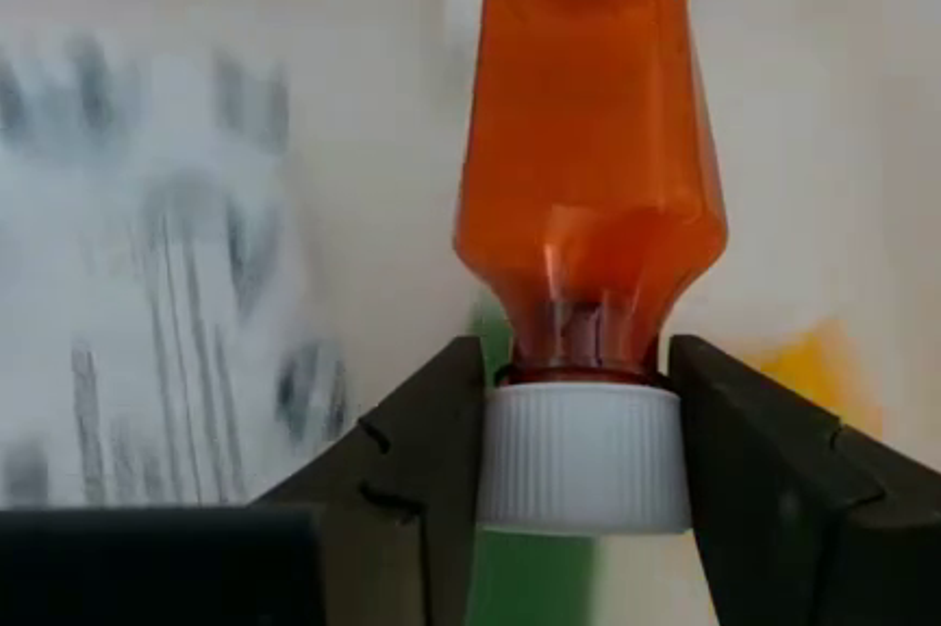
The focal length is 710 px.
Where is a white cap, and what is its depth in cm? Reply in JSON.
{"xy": [583, 437], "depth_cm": 8.5}
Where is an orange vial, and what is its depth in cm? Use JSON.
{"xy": [590, 211], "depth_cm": 9.3}
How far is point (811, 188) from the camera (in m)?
0.230
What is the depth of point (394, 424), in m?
0.074
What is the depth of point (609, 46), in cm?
10.0
